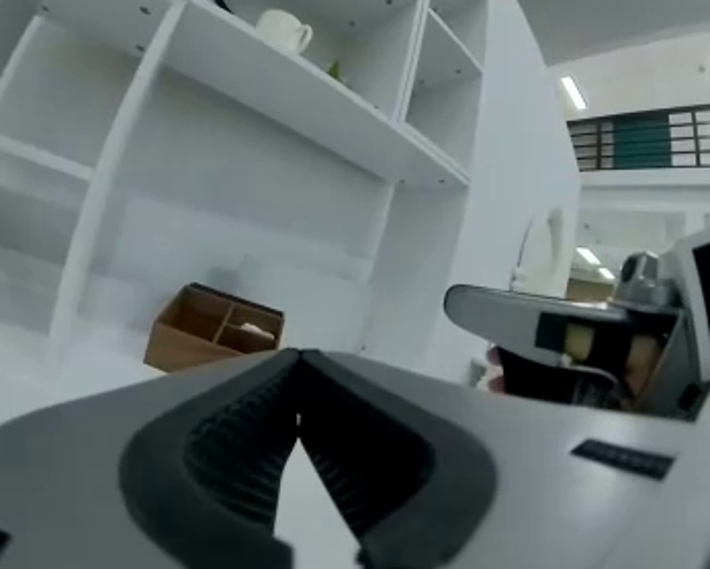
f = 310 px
Tell me: the cup located at (281, 31) or the surface at (383, 56), which is nearer the camera?
=> The cup located at (281, 31)
depth from camera for the surface at (209, 177)
No need to be exact.
=> ~56 cm
distance from camera to the surface at (179, 52)? No need to be exact.
=> ~36 cm
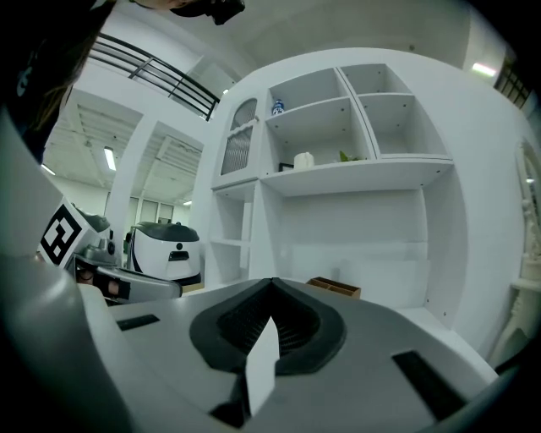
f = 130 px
Tell me: the surface at (200, 117) or the surface at (335, 283), which is nearer the camera?
=> The surface at (335, 283)
depth from camera for the surface at (252, 158)
No need to be exact.
=> ~50 cm
distance from camera to the cup located at (303, 159)? No need to be exact.
=> ~44 cm
